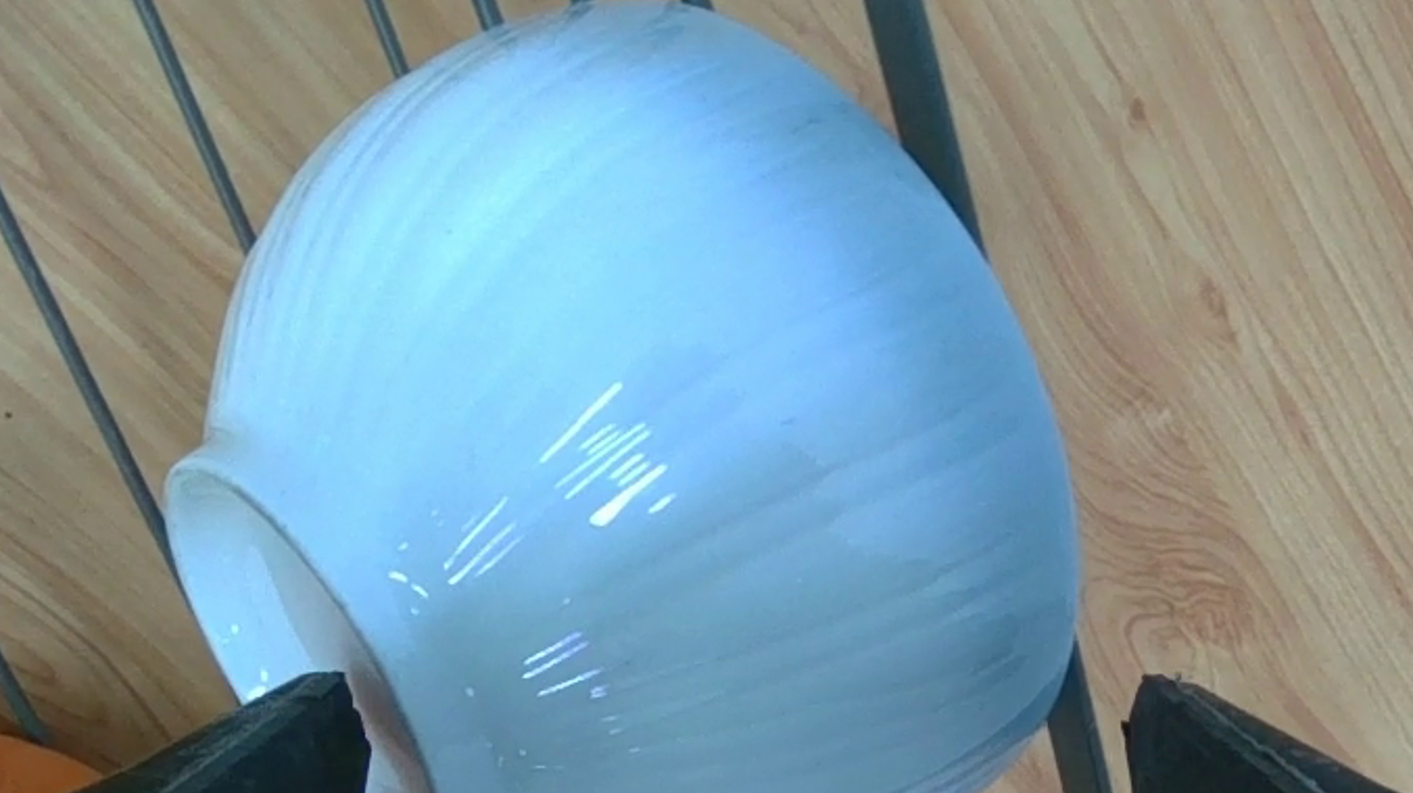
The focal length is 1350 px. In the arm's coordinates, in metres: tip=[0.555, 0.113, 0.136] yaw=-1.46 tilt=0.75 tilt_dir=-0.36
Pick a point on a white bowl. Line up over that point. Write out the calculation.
White bowl: pixel (616, 487)
Where the gripper would land: (747, 707)
Offset right in the image ≈ -0.019 m
Offset up in the image ≈ 0.028 m
Image right, in the arm's axes = (cos(yaw), sin(yaw)) = (cos(-1.46), sin(-1.46)) = (0.111, -0.994)
Image up, in the arm's axes = (-sin(yaw), cos(yaw)) = (0.994, 0.111)
Move = offset right × image right + offset up × image up = -0.019 × (0.111, -0.994) + 0.028 × (0.994, 0.111) = (0.026, 0.022) m
Goal = tip + move = (0.555, 0.113) + (0.026, 0.022) = (0.581, 0.135) m
Distance to move = √(0.026² + 0.022²) = 0.034 m
Lined up before moving (within 0.02 m)? 0.034 ≥ 0.02, so no
